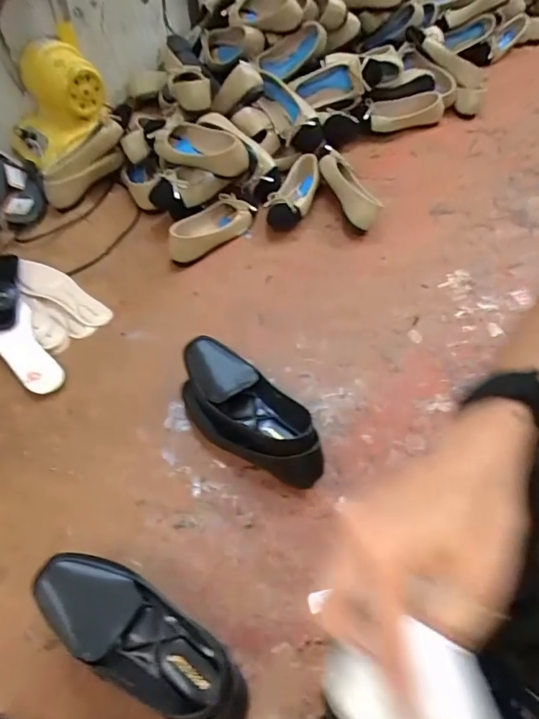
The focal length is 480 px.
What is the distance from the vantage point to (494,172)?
1066mm

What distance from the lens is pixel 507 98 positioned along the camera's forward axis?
1.23 metres

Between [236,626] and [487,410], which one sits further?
[236,626]

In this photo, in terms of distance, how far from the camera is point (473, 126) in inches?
45.56

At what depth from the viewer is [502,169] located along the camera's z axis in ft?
3.52

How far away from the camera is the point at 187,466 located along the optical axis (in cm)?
64.6

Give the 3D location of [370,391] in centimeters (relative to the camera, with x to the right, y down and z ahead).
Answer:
(15.3, 4.8, 72.9)

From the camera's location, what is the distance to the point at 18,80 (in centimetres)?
102.0

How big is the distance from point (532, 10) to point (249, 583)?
68.38 inches

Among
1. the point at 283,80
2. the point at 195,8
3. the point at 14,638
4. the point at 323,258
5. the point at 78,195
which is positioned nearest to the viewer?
the point at 14,638

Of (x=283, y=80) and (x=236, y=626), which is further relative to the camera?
(x=283, y=80)

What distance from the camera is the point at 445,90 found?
1146mm

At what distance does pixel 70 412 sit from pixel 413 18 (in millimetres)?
1210

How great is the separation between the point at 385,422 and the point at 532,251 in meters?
0.49

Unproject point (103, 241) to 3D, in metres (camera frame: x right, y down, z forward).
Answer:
(-0.338, -0.239, 0.978)

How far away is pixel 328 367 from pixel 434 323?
0.21 m

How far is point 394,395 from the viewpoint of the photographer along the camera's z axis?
723 mm

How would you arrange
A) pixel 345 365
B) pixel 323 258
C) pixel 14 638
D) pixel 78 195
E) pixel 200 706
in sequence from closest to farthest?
1. pixel 200 706
2. pixel 14 638
3. pixel 345 365
4. pixel 323 258
5. pixel 78 195

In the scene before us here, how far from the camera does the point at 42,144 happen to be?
1.04 m

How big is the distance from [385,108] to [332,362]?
0.70 meters

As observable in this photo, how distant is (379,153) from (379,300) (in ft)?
1.52

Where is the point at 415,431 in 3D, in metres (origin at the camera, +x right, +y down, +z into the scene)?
(0.208, 0.102, 0.688)

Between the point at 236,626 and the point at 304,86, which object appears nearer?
the point at 236,626
